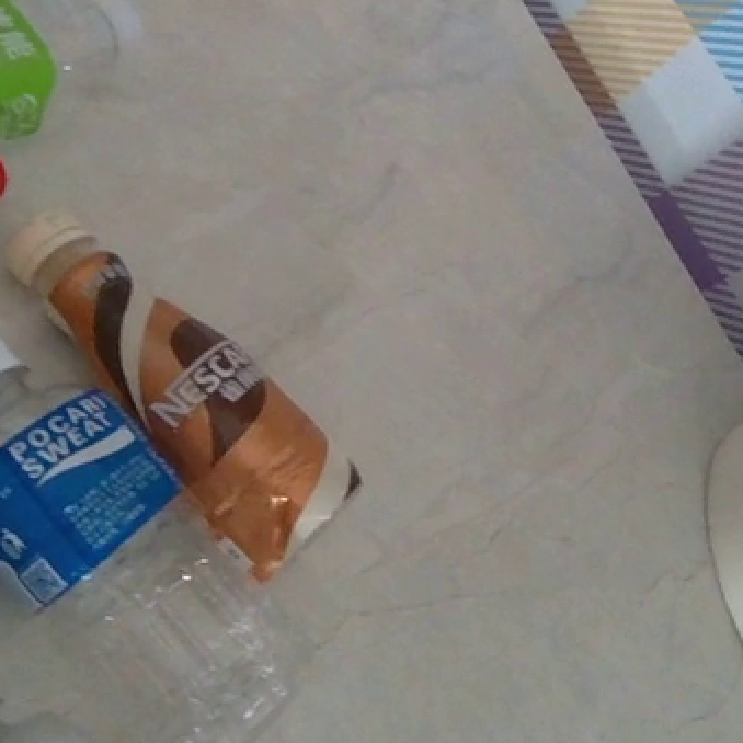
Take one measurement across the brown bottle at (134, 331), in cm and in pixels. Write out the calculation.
Physical size: about 16.1 cm
Edge pixels: (33, 219), (314, 532)
Apparent size = sqrt((314 - 33)^2 + (532 - 219)^2) = 421 px
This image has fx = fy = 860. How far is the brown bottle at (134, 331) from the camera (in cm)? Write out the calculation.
Depth = focal length * physical size / apparent size = 860 * 16.1 / 421 = 32.9 cm
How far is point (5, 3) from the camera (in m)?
0.344
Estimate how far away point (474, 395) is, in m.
0.461
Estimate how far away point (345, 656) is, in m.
0.350
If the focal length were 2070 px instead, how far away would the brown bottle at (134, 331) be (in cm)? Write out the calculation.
Depth = focal length * physical size / apparent size = 2070 * 16.1 / 421 = 79.2 cm
